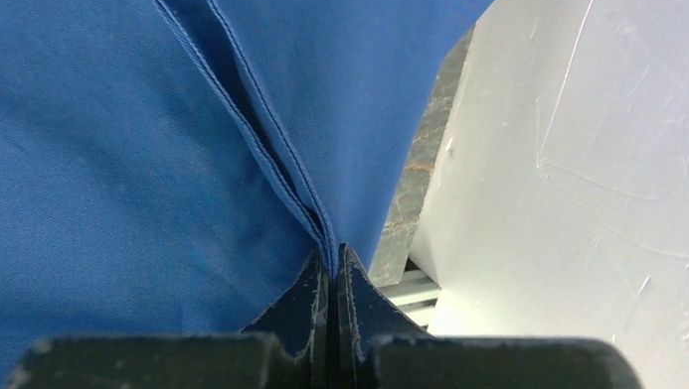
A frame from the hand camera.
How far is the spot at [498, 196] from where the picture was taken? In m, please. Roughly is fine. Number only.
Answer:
0.31
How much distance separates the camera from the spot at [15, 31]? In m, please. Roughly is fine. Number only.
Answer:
0.14
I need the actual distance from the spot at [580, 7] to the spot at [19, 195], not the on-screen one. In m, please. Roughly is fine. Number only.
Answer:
0.30
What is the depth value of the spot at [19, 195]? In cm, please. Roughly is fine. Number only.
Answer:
14
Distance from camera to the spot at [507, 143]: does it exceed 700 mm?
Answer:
No.
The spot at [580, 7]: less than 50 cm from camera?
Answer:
Yes.
